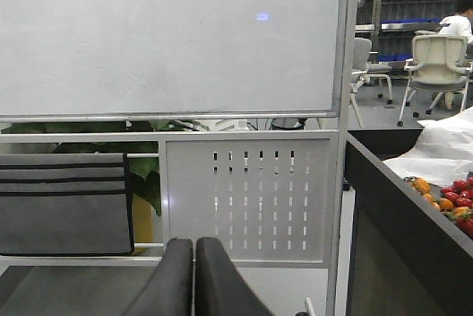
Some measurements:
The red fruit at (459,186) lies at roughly 90 centimeters from the camera.
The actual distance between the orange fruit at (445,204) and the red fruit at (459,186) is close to 8 centimeters.
